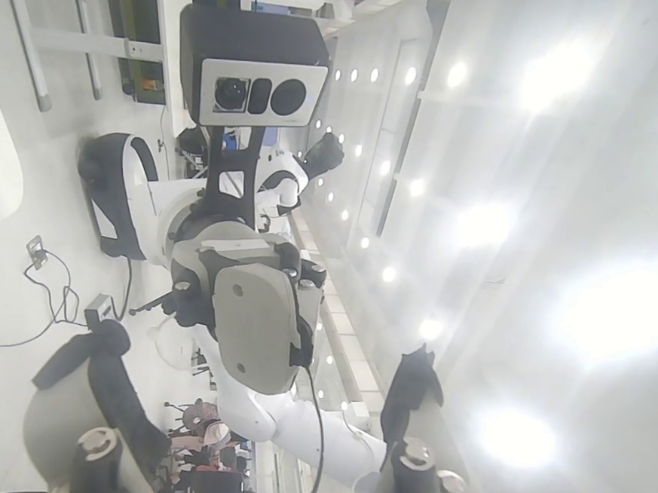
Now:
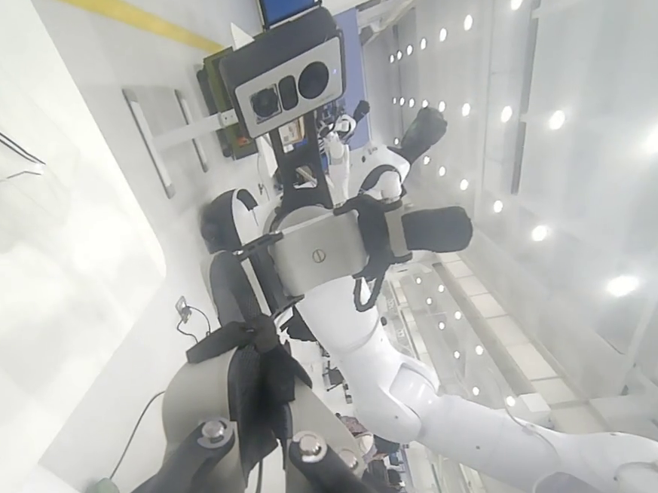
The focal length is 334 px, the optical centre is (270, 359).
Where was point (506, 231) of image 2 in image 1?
[366, 264]
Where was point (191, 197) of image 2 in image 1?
[71, 121]
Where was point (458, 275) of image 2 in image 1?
[326, 292]
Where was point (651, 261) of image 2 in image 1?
[450, 316]
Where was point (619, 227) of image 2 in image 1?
[437, 285]
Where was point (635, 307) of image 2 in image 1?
[434, 347]
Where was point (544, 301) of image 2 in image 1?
[381, 329]
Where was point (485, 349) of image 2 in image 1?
[334, 359]
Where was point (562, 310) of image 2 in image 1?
[391, 340]
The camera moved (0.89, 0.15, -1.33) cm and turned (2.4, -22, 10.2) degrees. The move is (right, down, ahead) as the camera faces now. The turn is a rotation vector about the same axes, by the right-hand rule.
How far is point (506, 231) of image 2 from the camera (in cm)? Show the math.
Same point in image 1: (366, 264)
Lens distortion: small
Corrected for the turn = (366, 264) rotated by (-2.4, 22, -10.2) degrees = (505, 230)
Parallax in x = 505 - 506 = -1 px, too small to triangulate
Estimated depth ≈ 538.4 cm
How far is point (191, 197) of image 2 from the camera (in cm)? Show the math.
Same point in image 1: (71, 121)
Lens distortion: small
Corrected for the turn = (71, 121) rotated by (-2.4, 22, -10.2) degrees = (191, 196)
Parallax in y = 196 - 197 = -1 px, too small to triangulate
Estimated depth ≈ 214.2 cm
